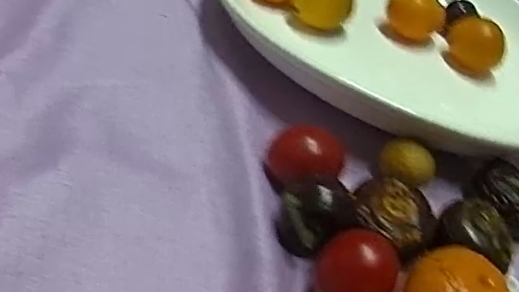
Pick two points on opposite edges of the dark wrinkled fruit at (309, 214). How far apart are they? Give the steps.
True span ≈ 3.1 cm
Edges: (278, 236), (347, 189)
Span in pixels = sqrt((347 - 278)^2 + (236 - 189)^2) = 83 px
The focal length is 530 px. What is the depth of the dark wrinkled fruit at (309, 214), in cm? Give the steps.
Depth = focal length * true span / span in pixels = 530 * 3.1 / 83 = 19.8 cm
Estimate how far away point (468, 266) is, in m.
0.165
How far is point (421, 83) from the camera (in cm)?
27.8
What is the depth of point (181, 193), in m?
0.208
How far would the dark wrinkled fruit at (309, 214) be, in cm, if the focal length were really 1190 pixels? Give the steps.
Depth = focal length * true span / span in pixels = 1190 * 3.1 / 83 = 44.4 cm
